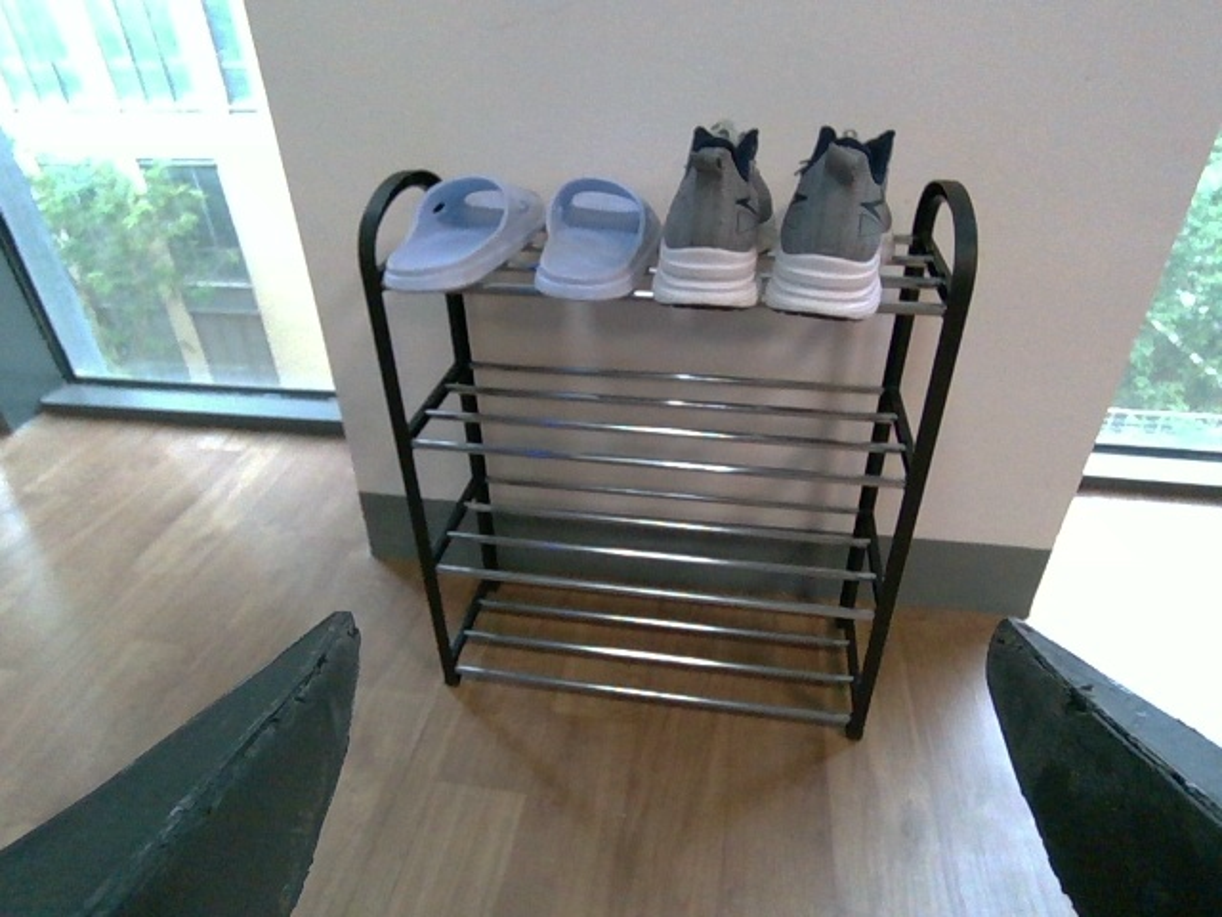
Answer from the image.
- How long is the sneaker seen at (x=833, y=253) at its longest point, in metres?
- 0.131 meters
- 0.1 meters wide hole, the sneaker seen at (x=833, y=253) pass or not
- Yes
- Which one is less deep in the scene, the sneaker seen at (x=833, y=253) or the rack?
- The sneaker
